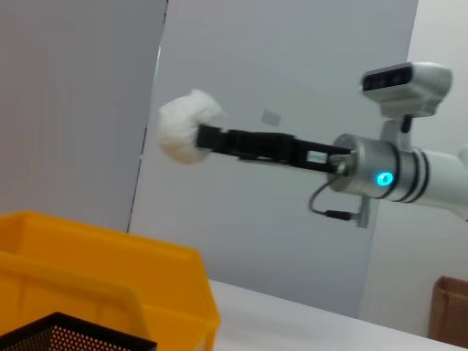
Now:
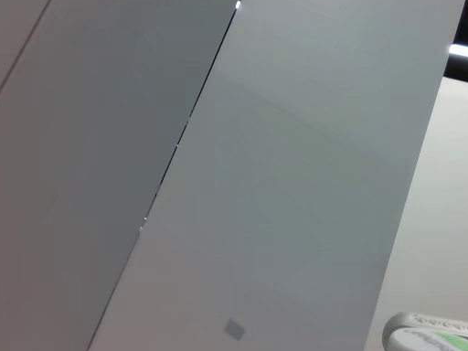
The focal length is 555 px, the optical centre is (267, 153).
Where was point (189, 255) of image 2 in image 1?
[214, 56]
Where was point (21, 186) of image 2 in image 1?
[27, 4]
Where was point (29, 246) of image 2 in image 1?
[55, 63]
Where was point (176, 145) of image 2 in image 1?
out of view
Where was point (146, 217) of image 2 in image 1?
[164, 25]
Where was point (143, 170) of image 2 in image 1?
out of view
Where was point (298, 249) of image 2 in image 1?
[320, 31]
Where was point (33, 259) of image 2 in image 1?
[62, 75]
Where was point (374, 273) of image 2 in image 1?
[399, 40]
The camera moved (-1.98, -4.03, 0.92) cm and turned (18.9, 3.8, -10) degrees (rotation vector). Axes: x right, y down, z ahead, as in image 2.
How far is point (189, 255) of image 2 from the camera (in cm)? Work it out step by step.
Match in image 1: (214, 56)
Lens distortion: small
With the camera's turn undone = (214, 56) rotated by (-18.9, -3.8, 10) degrees = (178, 229)
Parallax in y = 229 − 255 = -26 px
Pixels from centre = 229 − 153 = 76 px
Depth = (focal length × move down − pixels from centre × move ahead) / parallax = (555 × (-4.03) − 76 × 0.92) / (-26) = (-2236.65 − 69.92) / (-26) = -2306.57 / (-26) = 88.7 cm
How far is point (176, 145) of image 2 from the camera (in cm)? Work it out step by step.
Match in image 1: out of view, so can't triangulate
Depth ≈ 93.9 cm
